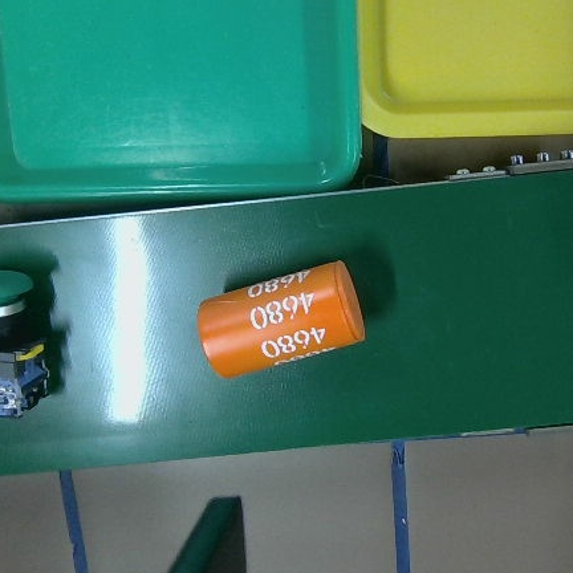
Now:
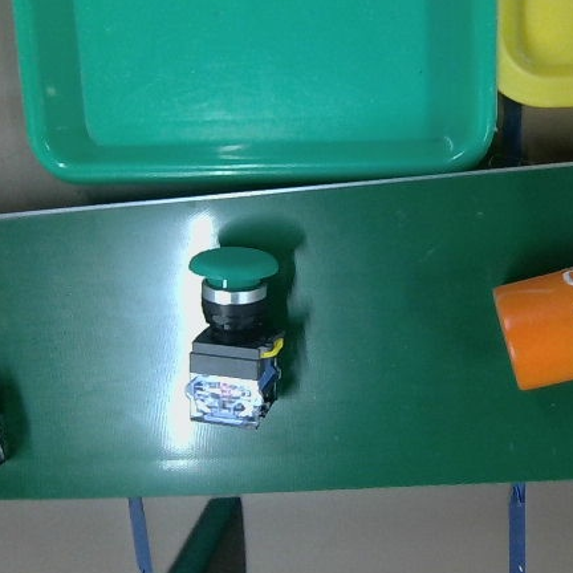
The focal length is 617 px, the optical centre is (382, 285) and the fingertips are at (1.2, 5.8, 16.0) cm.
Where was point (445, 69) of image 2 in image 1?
[321, 106]
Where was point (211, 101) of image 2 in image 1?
[124, 131]
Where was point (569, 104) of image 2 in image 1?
[418, 135]
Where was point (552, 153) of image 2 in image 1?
[412, 174]
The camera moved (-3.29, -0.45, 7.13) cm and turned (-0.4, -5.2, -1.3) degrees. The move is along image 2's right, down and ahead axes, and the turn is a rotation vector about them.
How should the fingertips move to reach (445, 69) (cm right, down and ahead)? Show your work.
Same point in image 1: (321, 106)
Lens distortion: small
Corrected for the turn = (321, 106) rotated by (0.4, 5.2, 1.3) degrees = (381, 101)
Shift in x = 381 - 445 = -64 px
Pixels from centre = 381 - 382 = -1 px
Depth = (focal length · move right - pixels from centre · move ahead) / shift = (617 · (-3.29) - (-1) · 7.13) / (-64) = (-2029.93 - (-7.13)) / (-64) = -2022.8 / (-64) = 31.6 cm
Right of the camera = (x - centre x) · depth / focal length = (445 - 382) · 31.6 / 617 = 3.2 cm
Down from the camera = (y - centre y) · depth / focal length = (69 - 285) · 31.6 / 617 = -11.1 cm
Offset = (right, down, depth) - fingertips = (3.2, -11.1, 31.6) - (1.2, 5.8, 16.0) = (2.0, -16.9, 15.6) cm
Is that point where the fingertips would close? no
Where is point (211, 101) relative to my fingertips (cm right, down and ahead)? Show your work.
Same point in image 1: (124, 131)
Lens distortion: small
Corrected for the turn = (124, 131) rotated by (0.4, 5.2, 1.3) degrees = (191, 126)
Shift in y = 126 - 101 = 25 px
Pixels from centre = 126 - 285 = -159 px
Depth = (focal length · move down - pixels from centre · move ahead) / shift = (617 · (-0.45) - (-159) · 7.13) / 25 = (-277.65 - (-1133.67)) / 25 = 856.02 / 25 = 34.2 cm
Right of the camera = (x - centre x) · depth / focal length = (211 - 382) · 34.2 / 617 = -9.5 cm
Down from the camera = (y - centre y) · depth / focal length = (101 - 285) · 34.2 / 617 = -10.2 cm
Offset = (right, down, depth) - fingertips = (-9.5, -10.2, 34.2) - (1.2, 5.8, 16.0) = (-10.7, -16.0, 18.2) cm
Is that point where the fingertips would close? no
